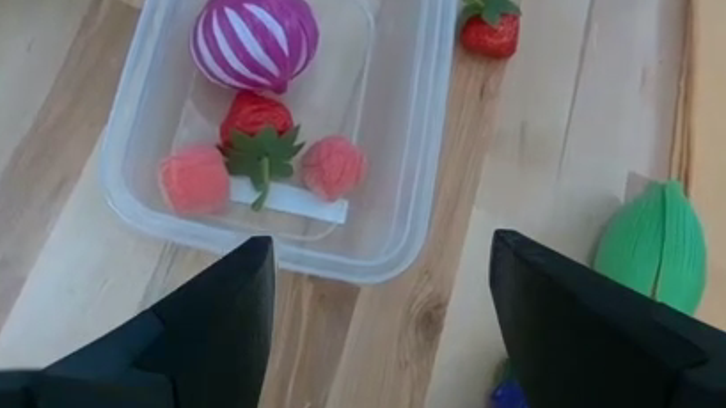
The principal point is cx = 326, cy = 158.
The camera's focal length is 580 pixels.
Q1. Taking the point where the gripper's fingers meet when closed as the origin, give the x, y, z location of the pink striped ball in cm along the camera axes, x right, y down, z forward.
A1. (-3.8, -6.7, 11.4)

